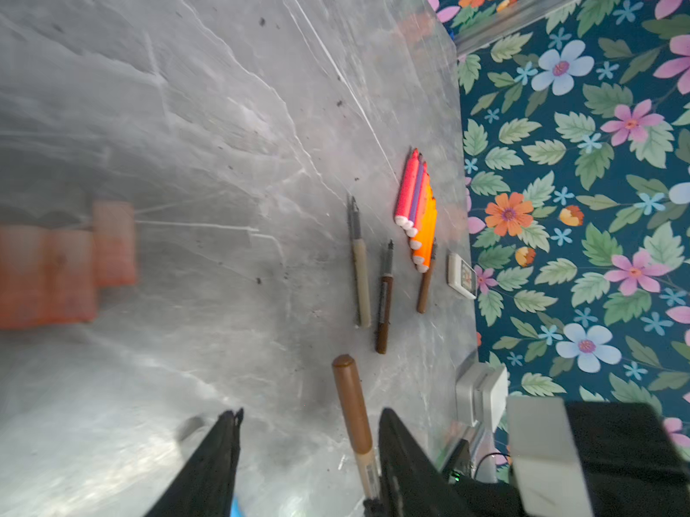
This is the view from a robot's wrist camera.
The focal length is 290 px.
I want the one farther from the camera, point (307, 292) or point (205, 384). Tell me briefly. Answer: Farther: point (307, 292)
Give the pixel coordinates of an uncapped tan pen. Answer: (361, 282)
